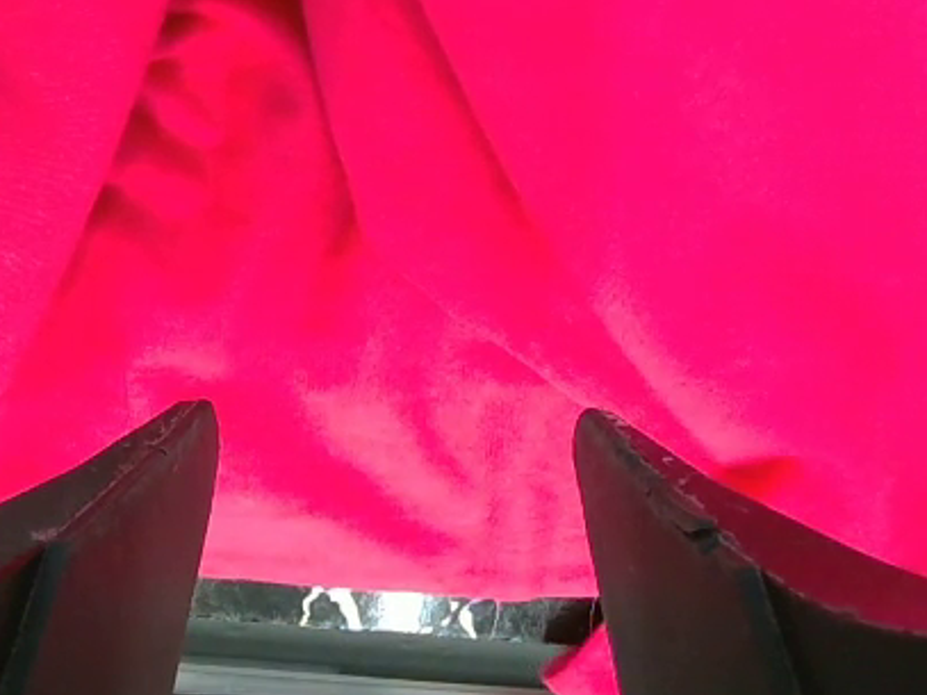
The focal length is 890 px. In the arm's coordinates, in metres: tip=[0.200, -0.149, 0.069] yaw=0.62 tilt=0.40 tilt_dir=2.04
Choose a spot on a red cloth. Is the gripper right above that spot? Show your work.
Red cloth: at (411, 115)
Where the gripper would land: (382, 291)
Error right in the picture ≈ 0.005 m
Error up in the picture ≈ 0.042 m
Picture right, in the arm's axes = (cos(yaw), sin(yaw)) = (cos(0.62), sin(0.62)) = (0.814, 0.581)
Picture up, in the arm's axes = (-sin(yaw), cos(yaw)) = (-0.581, 0.814)
Move = error right × picture right + error up × picture up = 0.005 × (0.814, 0.581) + 0.042 × (-0.581, 0.814) = (-0.020, 0.037) m
New position = tip + move = (0.200, -0.149) + (-0.020, 0.037) = (0.180, -0.112) m
Length of the move = √((-0.020)² + 0.037²) = 0.042 m
Lined up (within 0.02 m)? 0.042 ≥ 0.02, so no
